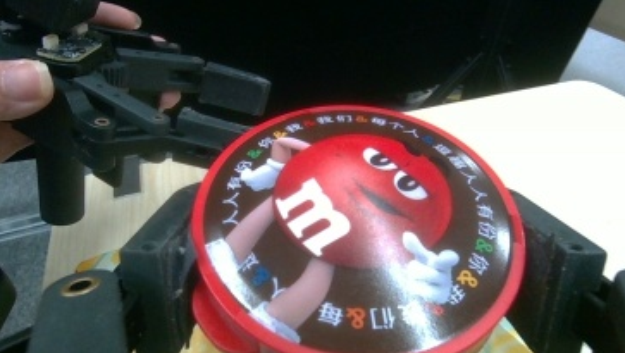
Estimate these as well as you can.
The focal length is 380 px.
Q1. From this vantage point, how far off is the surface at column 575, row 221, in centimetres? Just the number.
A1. 28.5

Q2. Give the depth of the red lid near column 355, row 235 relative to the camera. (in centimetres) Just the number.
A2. 7.4

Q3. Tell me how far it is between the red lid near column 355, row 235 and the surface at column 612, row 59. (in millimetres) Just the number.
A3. 2646

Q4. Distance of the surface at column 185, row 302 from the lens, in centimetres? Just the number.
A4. 7.2

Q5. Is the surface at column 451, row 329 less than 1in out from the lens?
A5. No

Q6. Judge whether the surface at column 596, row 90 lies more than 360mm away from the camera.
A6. Yes

